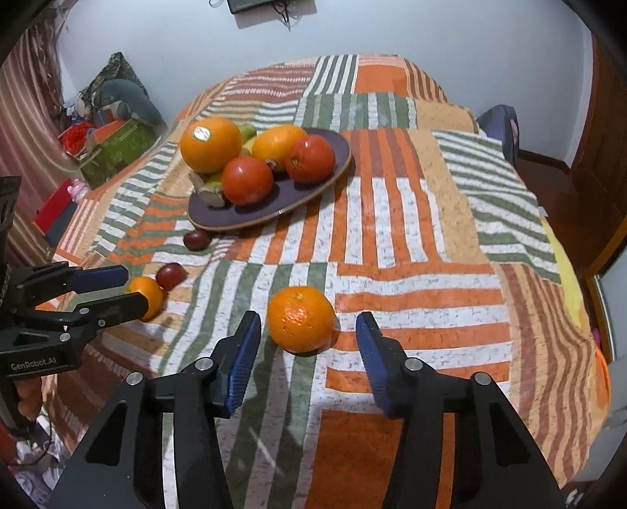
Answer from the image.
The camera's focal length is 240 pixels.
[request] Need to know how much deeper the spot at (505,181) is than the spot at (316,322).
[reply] ~90 mm.
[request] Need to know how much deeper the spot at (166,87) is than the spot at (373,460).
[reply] ~934 mm.
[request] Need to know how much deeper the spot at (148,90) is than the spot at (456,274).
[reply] ~882 mm.
